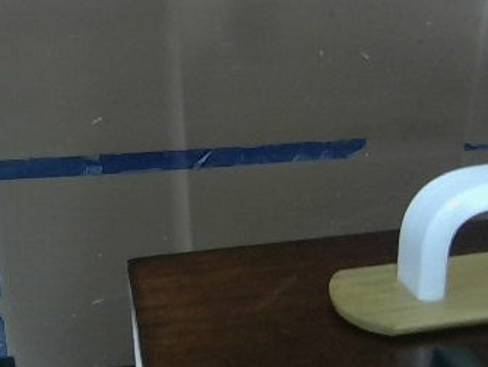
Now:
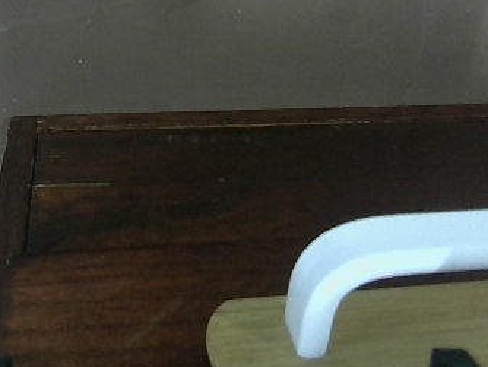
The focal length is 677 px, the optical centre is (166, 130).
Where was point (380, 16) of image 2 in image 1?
hidden
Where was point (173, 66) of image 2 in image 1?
hidden
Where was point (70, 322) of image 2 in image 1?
moved
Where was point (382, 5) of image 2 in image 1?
hidden
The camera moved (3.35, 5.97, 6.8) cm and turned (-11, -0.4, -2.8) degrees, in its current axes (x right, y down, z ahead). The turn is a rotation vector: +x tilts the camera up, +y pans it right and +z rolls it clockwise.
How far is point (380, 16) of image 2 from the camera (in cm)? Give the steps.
In image 1: hidden, so can't triangulate
Depth by eye ~ 29.5 cm
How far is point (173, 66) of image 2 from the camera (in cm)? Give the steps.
In image 1: hidden, so can't triangulate
Depth by eye ~ 29.7 cm
